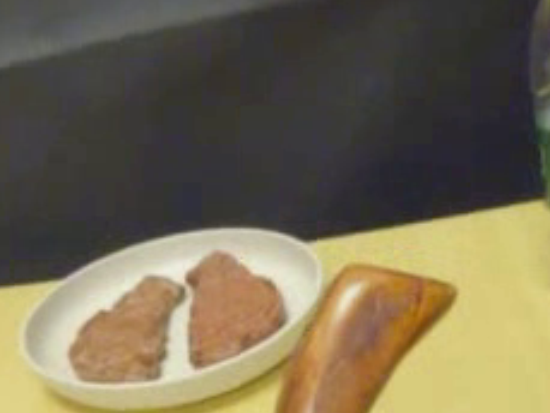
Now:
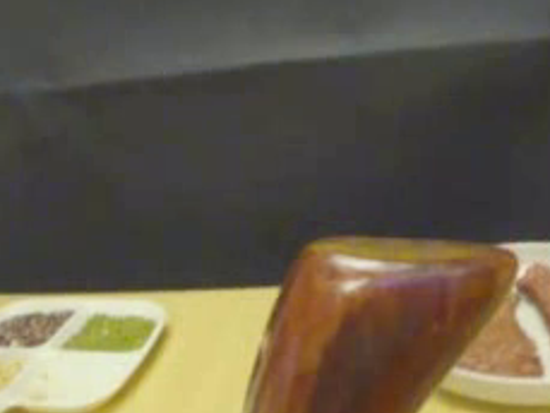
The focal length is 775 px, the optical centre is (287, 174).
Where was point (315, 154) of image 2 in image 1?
[35, 154]
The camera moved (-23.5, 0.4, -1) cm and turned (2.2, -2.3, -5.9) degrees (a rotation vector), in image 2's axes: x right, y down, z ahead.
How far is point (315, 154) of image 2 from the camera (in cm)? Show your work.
Match in image 1: (35, 154)
Lens distortion: too large to triangulate
Depth ≈ 72.8 cm
